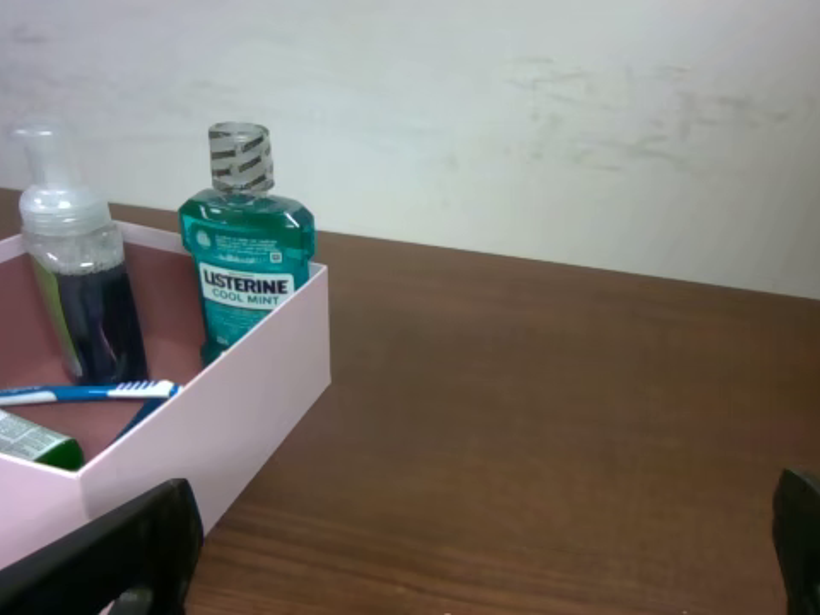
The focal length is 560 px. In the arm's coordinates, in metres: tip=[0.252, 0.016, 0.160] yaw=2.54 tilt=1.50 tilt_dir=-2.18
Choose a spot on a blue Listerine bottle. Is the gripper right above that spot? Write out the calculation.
Blue Listerine bottle: at (250, 229)
Spot straight below the gripper: below the image
Gap right in the image ≈ -0.119 m
Gap up in the image ≈ 0.225 m
Image right, in the arm's axes = (cos(yaw), sin(yaw)) = (cos(2.54), sin(2.54)) = (-0.824, 0.566)
Image up, in the arm's axes = (-sin(yaw), cos(yaw)) = (-0.566, -0.824)
Move = gap right · image right + gap up · image up = -0.119 · (-0.824, 0.566) + 0.225 · (-0.566, -0.824) = (-0.029, -0.253) m
Goal = tip + move = (0.252, 0.016) + (-0.029, -0.253) = (0.223, -0.237) m
Length of the move = √((-0.029)² + (-0.253)²) = 0.255 m
Lined up (within 0.02 m)? 0.255 ≥ 0.02, so no
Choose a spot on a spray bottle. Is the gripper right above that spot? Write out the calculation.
Spray bottle: at (70, 231)
Spot straight below the gripper: below the image
Gap right in the image ≈ -0.219 m
Gap up in the image ≈ 0.222 m
Image right, in the arm's axes = (cos(yaw), sin(yaw)) = (cos(2.54), sin(2.54)) = (-0.824, 0.566)
Image up, in the arm's axes = (-sin(yaw), cos(yaw)) = (-0.566, -0.824)
Move = gap right · image right + gap up · image up = -0.219 · (-0.824, 0.566) + 0.222 · (-0.566, -0.824) = (0.055, -0.307) m
Goal = tip + move = (0.252, 0.016) + (0.055, -0.307) = (0.307, -0.291) m
Length of the move = √(0.055² + (-0.307)²) = 0.312 m
Lined up (within 0.02 m)? 0.312 ≥ 0.02, so no
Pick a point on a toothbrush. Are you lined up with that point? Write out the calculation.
Toothbrush: at (142, 390)
Spot straight below the gripper: below the image
Gap right in the image ≈ -0.191 m
Gap up in the image ≈ 0.210 m
Image right, in the arm's axes = (cos(yaw), sin(yaw)) = (cos(2.54), sin(2.54)) = (-0.824, 0.566)
Image up, in the arm's axes = (-sin(yaw), cos(yaw)) = (-0.566, -0.824)
Move = gap right · image right + gap up · image up = -0.191 · (-0.824, 0.566) + 0.210 · (-0.566, -0.824) = (0.039, -0.281) m
Goal = tip + move = (0.252, 0.016) + (0.039, -0.281) = (0.291, -0.265) m
Length of the move = √(0.039² + (-0.281)²) = 0.284 m
Lined up (within 0.02 m)? 0.284 ≥ 0.02, so no
